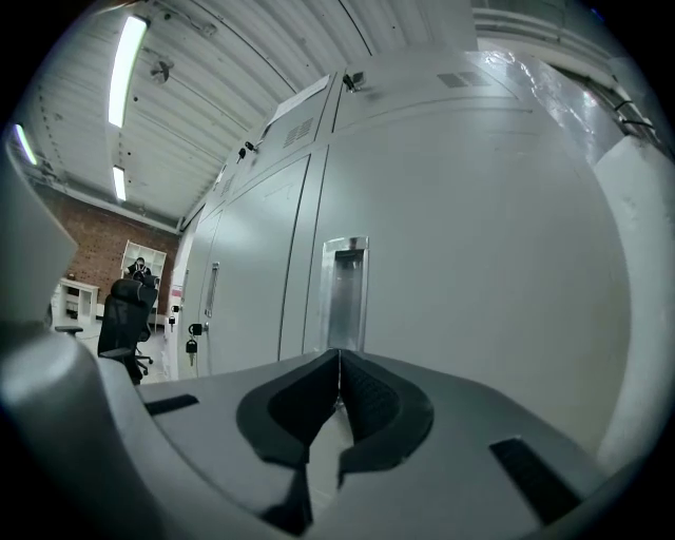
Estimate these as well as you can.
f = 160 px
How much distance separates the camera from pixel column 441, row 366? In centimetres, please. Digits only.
8.0
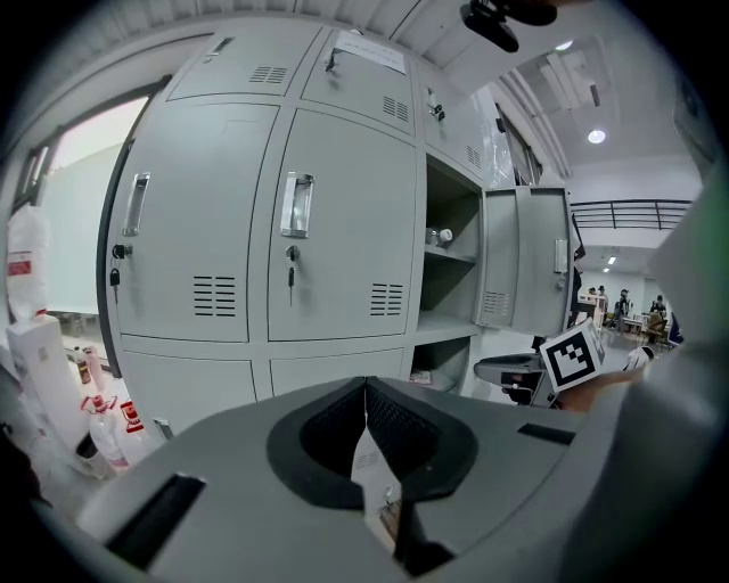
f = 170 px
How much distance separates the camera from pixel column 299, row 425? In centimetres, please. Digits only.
5.5
